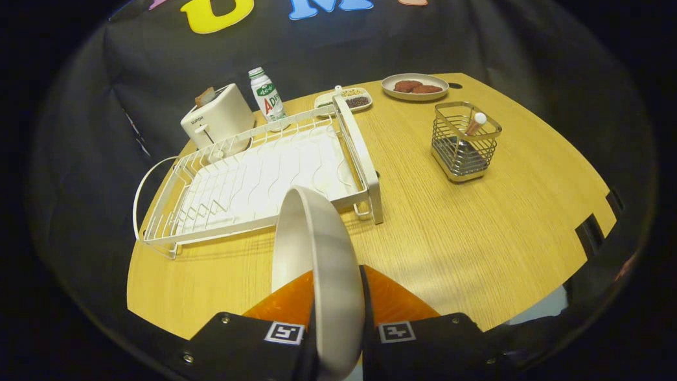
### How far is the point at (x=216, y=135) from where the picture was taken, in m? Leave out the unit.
0.406

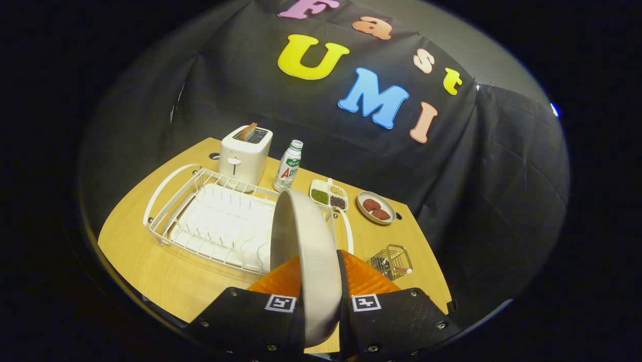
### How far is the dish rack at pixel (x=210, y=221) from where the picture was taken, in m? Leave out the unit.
0.329

